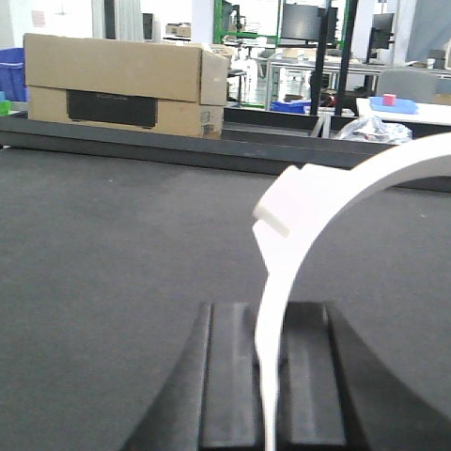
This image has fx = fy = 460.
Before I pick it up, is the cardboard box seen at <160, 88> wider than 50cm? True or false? False.
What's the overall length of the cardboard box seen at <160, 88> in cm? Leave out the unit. 50.2
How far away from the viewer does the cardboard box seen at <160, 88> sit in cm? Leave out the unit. 115.7
